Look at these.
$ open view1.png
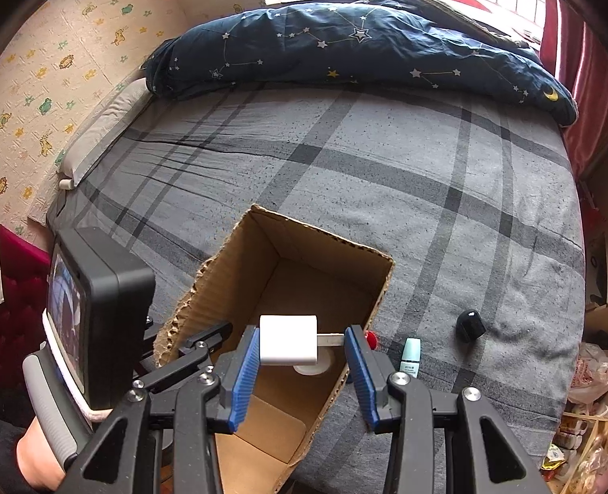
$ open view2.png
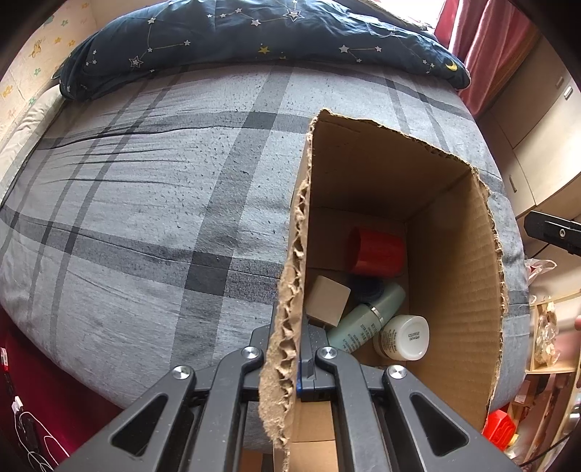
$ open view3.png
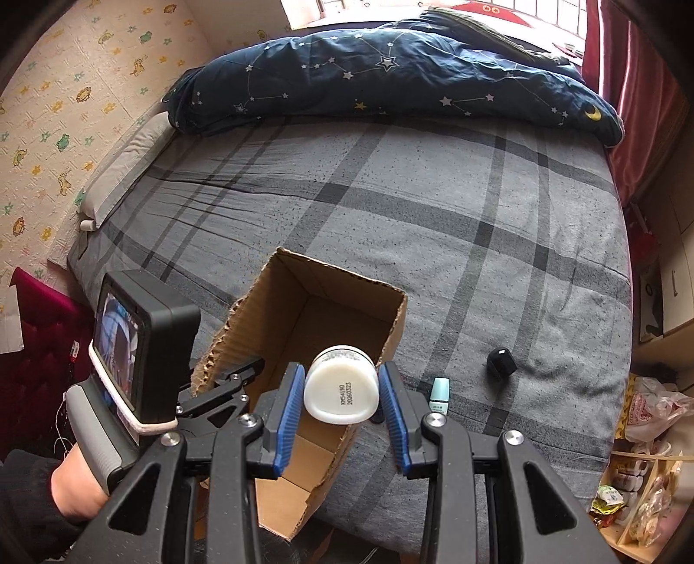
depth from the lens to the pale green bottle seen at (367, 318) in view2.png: It's roughly 166 millimetres from the lens.
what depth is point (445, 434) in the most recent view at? Depth: 67 millimetres.
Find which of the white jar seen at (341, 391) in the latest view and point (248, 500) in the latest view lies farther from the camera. That's the white jar seen at (341, 391) in the latest view.
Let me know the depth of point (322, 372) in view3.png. The depth is 107 millimetres.
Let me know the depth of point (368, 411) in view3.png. Roughly 105 millimetres from the viewpoint.
